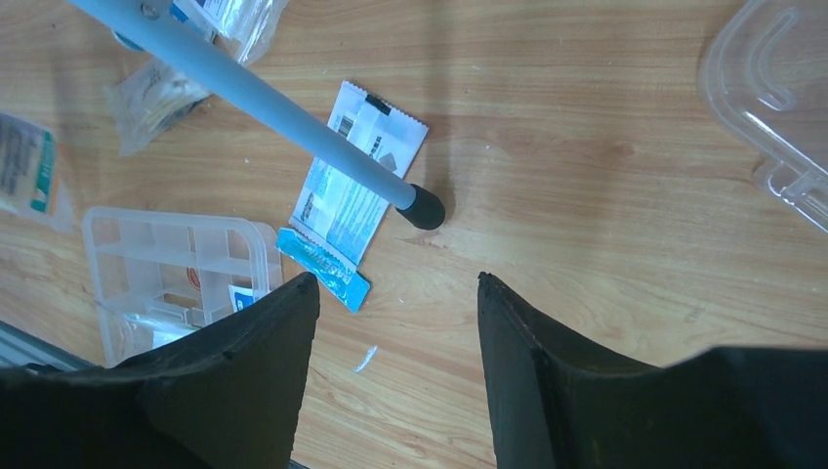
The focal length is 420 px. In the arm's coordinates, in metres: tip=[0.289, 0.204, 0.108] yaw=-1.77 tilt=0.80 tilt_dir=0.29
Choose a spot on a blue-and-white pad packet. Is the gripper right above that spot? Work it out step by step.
Blue-and-white pad packet: pixel (337, 215)
Going straight down, the gripper lands at: (474, 235)
Error right in the image ≈ -0.089 m
Error up in the image ≈ 0.007 m
Image right, in the arm's axes = (cos(yaw), sin(yaw)) = (cos(-1.77), sin(-1.77)) = (-0.198, -0.980)
Image up, in the arm's axes = (-sin(yaw), cos(yaw)) = (0.980, -0.198)
Move = error right · image right + error up · image up = -0.089 · (-0.198, -0.980) + 0.007 · (0.980, -0.198) = (0.024, 0.086) m
Target = tip + move = (0.289, 0.204) + (0.024, 0.086) = (0.313, 0.290) m
Distance to move = √(0.024² + 0.086²) = 0.089 m
Lined up (within 0.02 m)? 0.089 ≥ 0.02, so no
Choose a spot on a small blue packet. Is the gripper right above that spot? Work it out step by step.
Small blue packet: pixel (343, 280)
Going straight down, the gripper lands at: (474, 235)
Error right in the image ≈ -0.086 m
Error up in the image ≈ -0.037 m
Image right, in the arm's axes = (cos(yaw), sin(yaw)) = (cos(-1.77), sin(-1.77)) = (-0.198, -0.980)
Image up, in the arm's axes = (-sin(yaw), cos(yaw)) = (0.980, -0.198)
Move = error right · image right + error up · image up = -0.086 · (-0.198, -0.980) + (-0.037) · (0.980, -0.198) = (-0.019, 0.092) m
Target = tip + move = (0.289, 0.204) + (-0.019, 0.092) = (0.270, 0.296) m
Distance to move = √((-0.019)² + 0.092²) = 0.094 m
Lined up (within 0.02 m)? 0.094 ≥ 0.02, so no
